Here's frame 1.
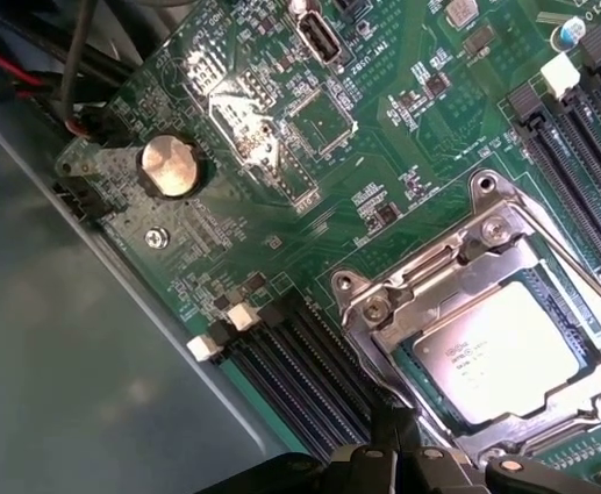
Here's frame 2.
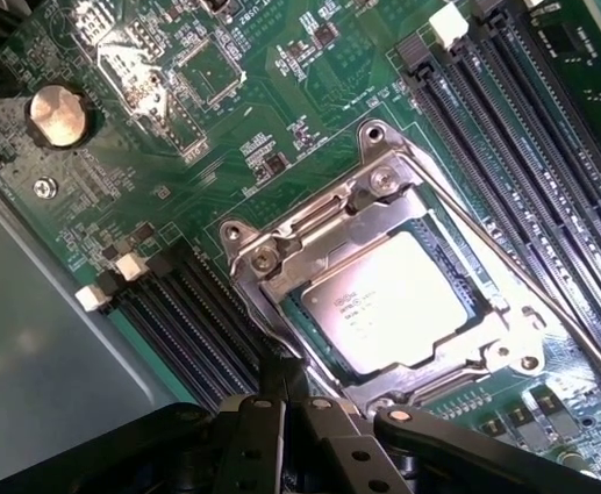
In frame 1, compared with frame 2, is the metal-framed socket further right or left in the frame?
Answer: right
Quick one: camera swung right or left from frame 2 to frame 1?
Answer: left
